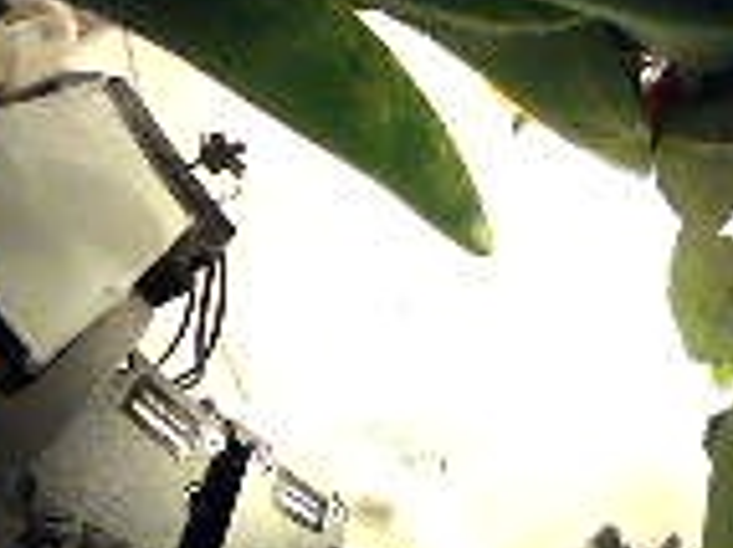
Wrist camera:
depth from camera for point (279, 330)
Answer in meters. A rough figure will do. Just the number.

1.3

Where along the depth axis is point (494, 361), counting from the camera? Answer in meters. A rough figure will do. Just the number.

1.3

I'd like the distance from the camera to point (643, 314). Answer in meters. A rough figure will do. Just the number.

1.3

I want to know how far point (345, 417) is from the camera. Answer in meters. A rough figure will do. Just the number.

1.3

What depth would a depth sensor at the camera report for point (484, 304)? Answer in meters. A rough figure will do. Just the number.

1.3

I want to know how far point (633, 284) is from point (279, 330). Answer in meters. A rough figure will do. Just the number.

1.3

